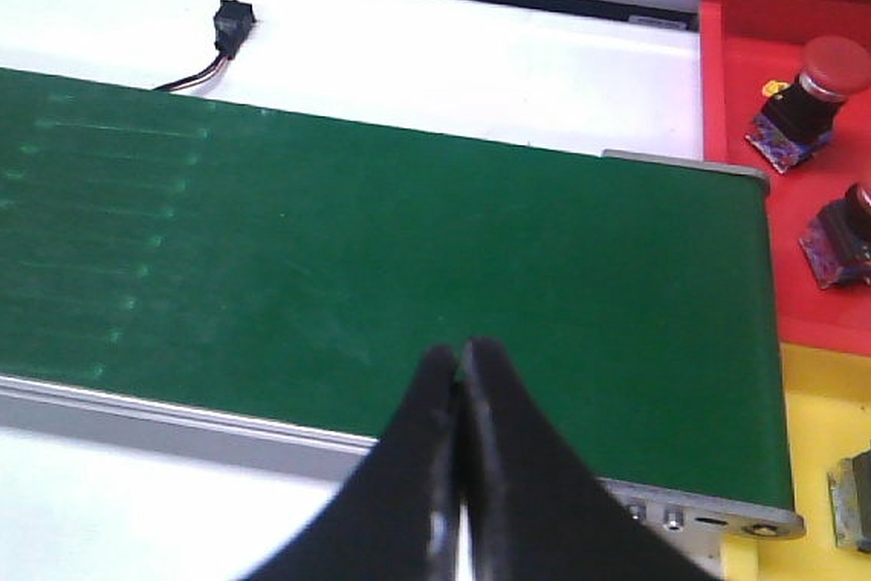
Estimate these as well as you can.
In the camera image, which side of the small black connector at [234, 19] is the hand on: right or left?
Right
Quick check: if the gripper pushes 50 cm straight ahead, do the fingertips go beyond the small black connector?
Yes
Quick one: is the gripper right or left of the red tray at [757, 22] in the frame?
Left
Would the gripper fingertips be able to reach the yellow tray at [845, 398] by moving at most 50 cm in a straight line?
Yes
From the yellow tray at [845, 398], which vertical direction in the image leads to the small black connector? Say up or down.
Up
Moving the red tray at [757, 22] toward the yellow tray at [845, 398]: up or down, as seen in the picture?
Down
